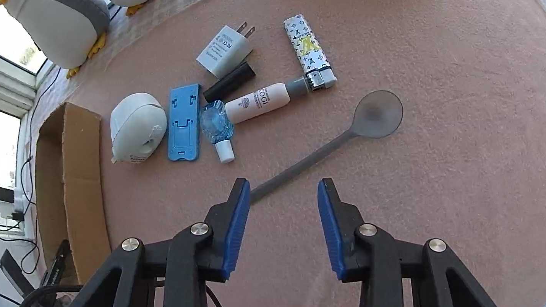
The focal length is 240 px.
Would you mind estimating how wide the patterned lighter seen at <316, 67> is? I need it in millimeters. 22
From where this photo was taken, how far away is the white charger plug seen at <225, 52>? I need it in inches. 8.3
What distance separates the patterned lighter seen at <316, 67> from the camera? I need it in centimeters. 19.5
